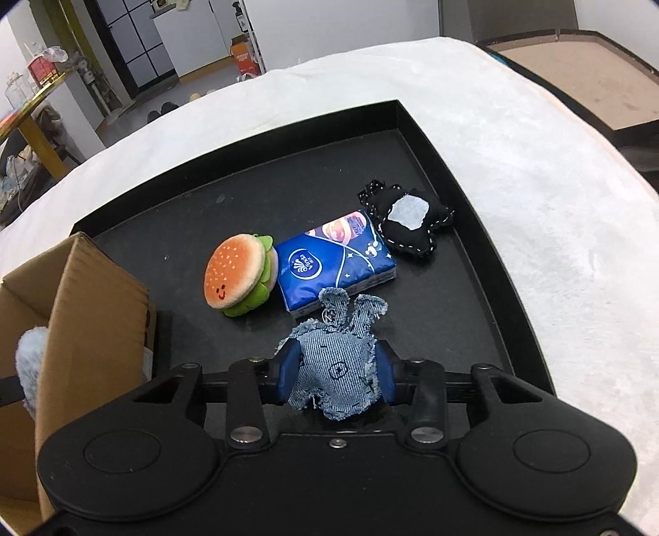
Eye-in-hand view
Q1. Depth of the black stitched toy at (x=407, y=223) from the viewer?
[A] 8.6 centimeters [B] 29.1 centimeters [C] 12.9 centimeters [D] 19.4 centimeters
A1. D

Q2. Who is nearer to the camera, the denim toy at (x=336, y=363) or the burger plush at (x=239, y=273)?
[A] the burger plush [B] the denim toy
A2. B

Q3. How far back from the lens is the black tray at (x=473, y=264)?
[A] 9.9 centimeters [B] 19.0 centimeters [C] 5.1 centimeters [D] 2.7 centimeters
A3. B

Q4. What's the z-distance of the blue tissue pack at (x=333, y=264) from the camera?
[A] 61.7 centimeters [B] 18.3 centimeters [C] 33.6 centimeters
A4. B

Q5. Is the camera more than 9 centimeters away from the box at (x=83, y=313)?
[A] Yes [B] No
A5. A

